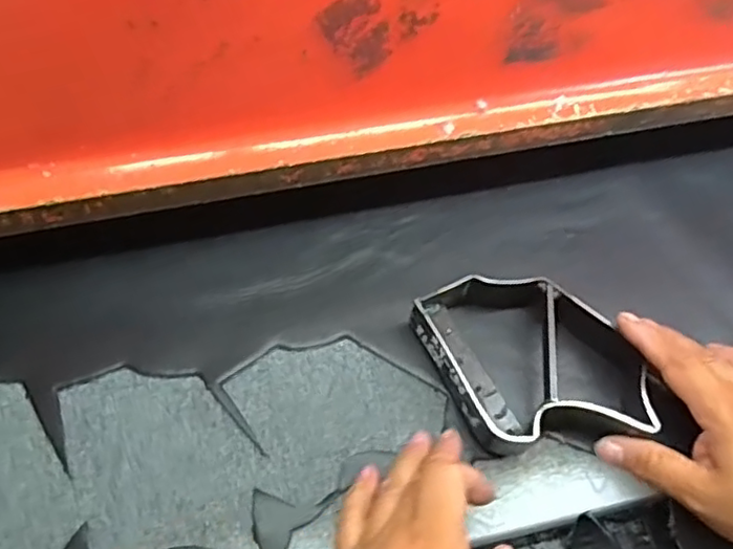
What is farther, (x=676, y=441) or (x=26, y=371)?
(x=26, y=371)

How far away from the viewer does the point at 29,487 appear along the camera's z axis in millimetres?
378

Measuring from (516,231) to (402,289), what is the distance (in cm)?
10.0

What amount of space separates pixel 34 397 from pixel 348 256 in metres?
0.218

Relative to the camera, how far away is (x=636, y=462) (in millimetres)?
371

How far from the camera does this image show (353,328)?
1.412 ft

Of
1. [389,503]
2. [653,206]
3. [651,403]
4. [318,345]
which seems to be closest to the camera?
[389,503]

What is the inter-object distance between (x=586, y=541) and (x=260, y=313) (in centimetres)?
24.9

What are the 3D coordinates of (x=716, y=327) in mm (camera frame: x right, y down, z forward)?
(239, 36, 443)

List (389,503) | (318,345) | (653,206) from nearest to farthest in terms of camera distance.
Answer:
(389,503)
(318,345)
(653,206)

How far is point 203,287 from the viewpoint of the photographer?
1.471 ft

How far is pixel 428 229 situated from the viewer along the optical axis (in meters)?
0.473

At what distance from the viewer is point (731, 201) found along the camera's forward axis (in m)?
0.494

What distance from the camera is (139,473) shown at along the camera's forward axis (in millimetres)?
383

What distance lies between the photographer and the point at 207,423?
15.67 inches

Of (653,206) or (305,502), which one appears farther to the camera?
(653,206)

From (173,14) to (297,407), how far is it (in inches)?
9.21

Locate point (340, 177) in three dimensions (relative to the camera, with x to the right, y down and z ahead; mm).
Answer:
(-17, -65, 434)

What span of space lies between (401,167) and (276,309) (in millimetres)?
127

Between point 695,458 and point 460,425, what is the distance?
0.132 metres

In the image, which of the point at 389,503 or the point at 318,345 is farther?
the point at 318,345

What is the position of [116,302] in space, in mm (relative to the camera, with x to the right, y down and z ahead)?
(-172, 19, 450)

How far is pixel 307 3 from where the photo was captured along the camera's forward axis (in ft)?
1.139
